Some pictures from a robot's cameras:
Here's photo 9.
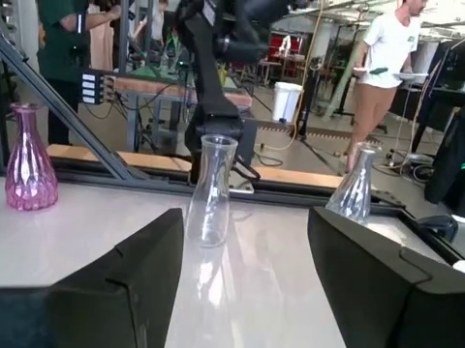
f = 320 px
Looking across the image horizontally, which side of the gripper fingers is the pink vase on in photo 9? left
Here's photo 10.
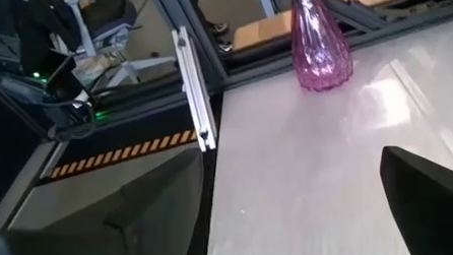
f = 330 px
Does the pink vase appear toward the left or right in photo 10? right
